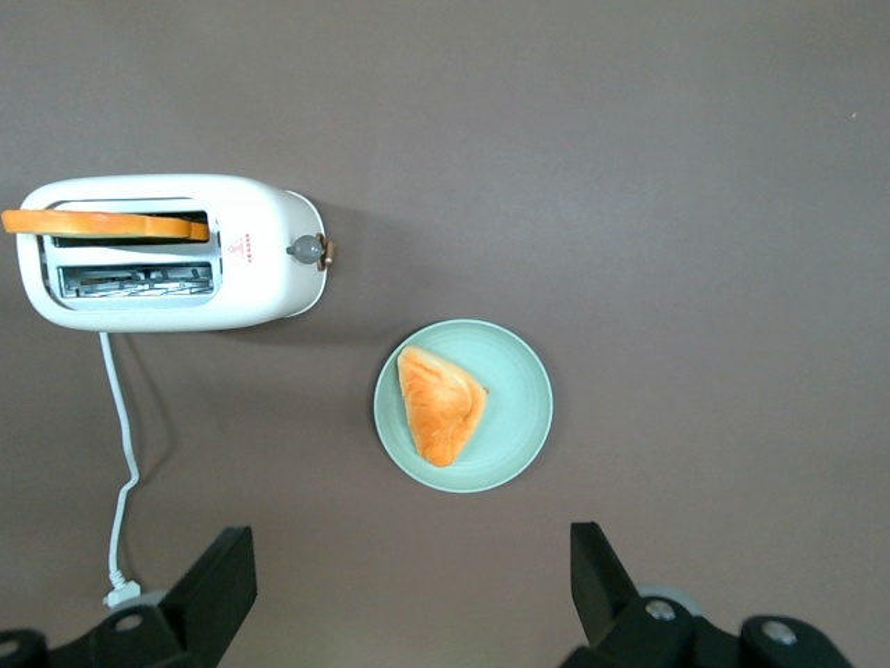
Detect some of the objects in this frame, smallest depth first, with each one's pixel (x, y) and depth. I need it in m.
1. bread slice: [46, 221]; 0.359 m
2. white toaster: [267, 253]; 0.438 m
3. bread slice: [445, 405]; 0.575 m
4. light green plate: [515, 427]; 0.619 m

